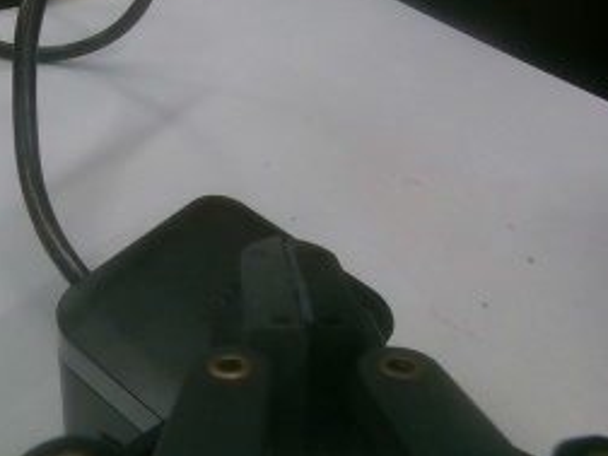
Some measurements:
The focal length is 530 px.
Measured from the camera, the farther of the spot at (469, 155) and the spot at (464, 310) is the spot at (469, 155).
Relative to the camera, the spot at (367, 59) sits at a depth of 0.37 m.
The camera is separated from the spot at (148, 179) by 0.22 m.
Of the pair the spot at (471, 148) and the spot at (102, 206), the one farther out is the spot at (471, 148).
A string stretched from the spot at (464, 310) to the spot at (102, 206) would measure 0.15 m.
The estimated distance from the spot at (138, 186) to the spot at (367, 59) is 0.21 m.
